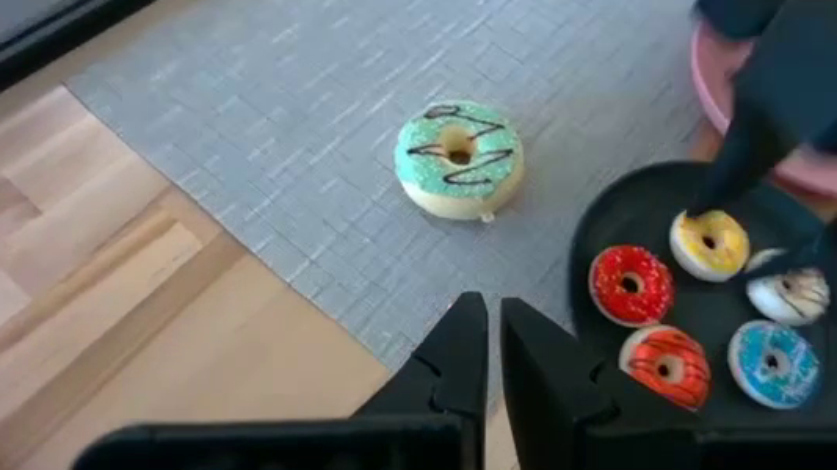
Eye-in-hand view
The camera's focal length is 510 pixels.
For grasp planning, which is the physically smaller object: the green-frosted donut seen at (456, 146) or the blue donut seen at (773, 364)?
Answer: the blue donut
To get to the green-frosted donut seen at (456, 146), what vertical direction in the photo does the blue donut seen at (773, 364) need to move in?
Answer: up
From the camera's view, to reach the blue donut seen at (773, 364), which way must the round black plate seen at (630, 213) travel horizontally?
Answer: right
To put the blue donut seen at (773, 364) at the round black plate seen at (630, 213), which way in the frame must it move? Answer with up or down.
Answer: up
